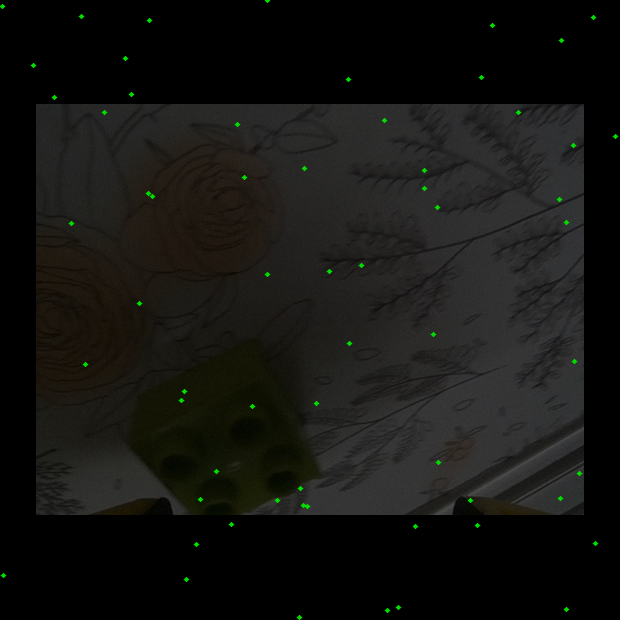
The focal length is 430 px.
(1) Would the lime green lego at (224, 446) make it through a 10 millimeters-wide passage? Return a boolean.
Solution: False
